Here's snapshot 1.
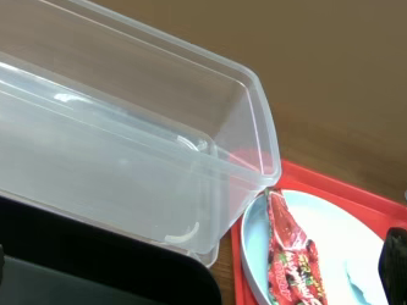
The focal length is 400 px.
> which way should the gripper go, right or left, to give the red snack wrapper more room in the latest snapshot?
left
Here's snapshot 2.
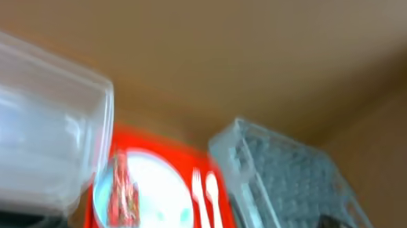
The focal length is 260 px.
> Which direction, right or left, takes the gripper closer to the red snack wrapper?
left
